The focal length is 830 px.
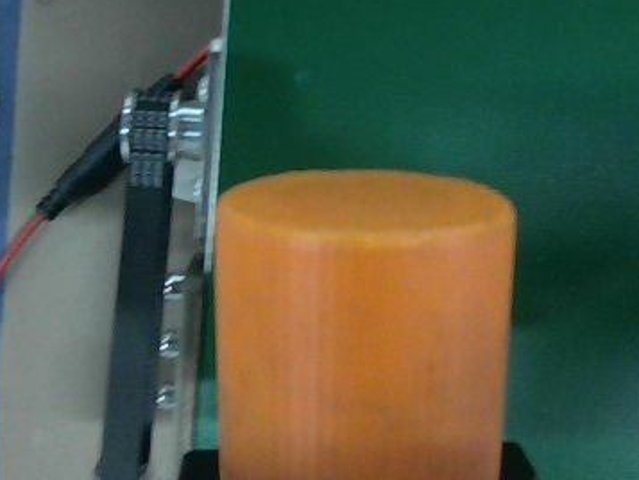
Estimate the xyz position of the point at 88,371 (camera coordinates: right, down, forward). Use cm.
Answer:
(-7.6, 4.3, 27.1)

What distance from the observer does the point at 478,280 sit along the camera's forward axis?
0.399ft

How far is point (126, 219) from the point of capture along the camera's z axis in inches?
8.23

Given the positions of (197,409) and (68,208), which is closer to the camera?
(197,409)

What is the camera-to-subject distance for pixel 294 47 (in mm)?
182

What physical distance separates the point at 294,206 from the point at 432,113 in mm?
70

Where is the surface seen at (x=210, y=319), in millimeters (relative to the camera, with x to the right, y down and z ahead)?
(-25, 18, 189)

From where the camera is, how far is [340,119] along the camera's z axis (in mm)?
185

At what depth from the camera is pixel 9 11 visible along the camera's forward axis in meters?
0.245

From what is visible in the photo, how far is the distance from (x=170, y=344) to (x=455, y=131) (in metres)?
0.090

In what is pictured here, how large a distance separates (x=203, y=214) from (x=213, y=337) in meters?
0.029

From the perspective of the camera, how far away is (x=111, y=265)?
10.39 inches

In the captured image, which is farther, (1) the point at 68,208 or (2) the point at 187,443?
(1) the point at 68,208

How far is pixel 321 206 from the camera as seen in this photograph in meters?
0.127

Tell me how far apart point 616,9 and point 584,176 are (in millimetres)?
38

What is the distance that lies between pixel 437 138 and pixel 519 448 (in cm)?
6.9

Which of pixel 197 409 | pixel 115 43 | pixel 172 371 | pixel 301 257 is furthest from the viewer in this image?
pixel 115 43

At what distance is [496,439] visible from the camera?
13.4 cm

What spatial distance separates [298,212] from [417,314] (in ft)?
0.077

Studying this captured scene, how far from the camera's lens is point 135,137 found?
208 millimetres

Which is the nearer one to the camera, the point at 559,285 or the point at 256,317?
the point at 256,317

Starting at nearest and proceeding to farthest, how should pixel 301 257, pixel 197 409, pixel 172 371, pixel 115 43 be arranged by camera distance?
pixel 301 257
pixel 197 409
pixel 172 371
pixel 115 43

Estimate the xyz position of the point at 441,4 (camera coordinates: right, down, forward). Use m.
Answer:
(0.027, -0.052, 0.182)
